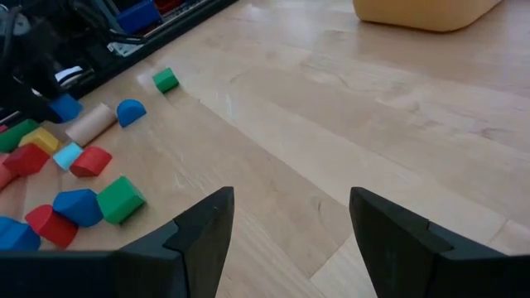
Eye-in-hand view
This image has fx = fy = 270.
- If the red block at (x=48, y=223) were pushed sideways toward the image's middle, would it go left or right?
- Right.
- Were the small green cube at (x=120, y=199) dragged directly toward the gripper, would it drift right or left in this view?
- Right.
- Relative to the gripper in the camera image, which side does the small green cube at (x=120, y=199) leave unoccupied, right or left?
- Right.
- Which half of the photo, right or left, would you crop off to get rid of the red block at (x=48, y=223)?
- Left.
